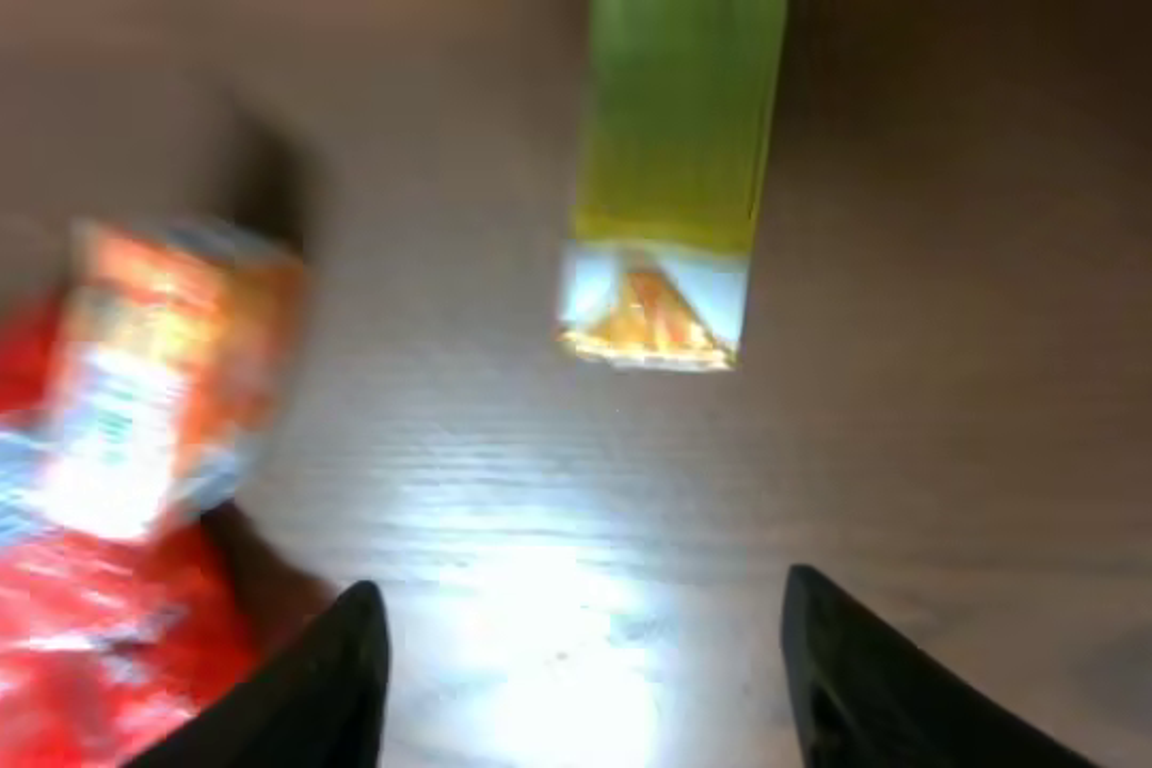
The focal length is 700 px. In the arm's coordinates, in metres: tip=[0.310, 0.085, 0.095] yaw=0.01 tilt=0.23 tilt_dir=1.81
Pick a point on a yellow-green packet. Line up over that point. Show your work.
Yellow-green packet: pixel (683, 52)
Spot straight below the gripper: (591, 424)
Error right in the picture ~ 0.018 m
Error up in the picture ~ 0.087 m
Picture right, in the arm's axes = (cos(yaw), sin(yaw)) = (cos(0.01), sin(0.01)) = (1.000, 0.010)
Picture up, in the arm's axes = (-sin(yaw), cos(yaw)) = (-0.010, 1.000)
Move = error right * picture right + error up * picture up = 0.018 * (1.000, 0.010) + 0.087 * (-0.010, 1.000) = (0.017, 0.087) m
Goal = tip + move = (0.310, 0.085) + (0.017, 0.087) = (0.327, 0.172) m
Distance to move = sqrt(0.017**2 + 0.087**2) = 0.089 m
Lined up already (within 0.02 m)? 0.089 >= 0.02, so no
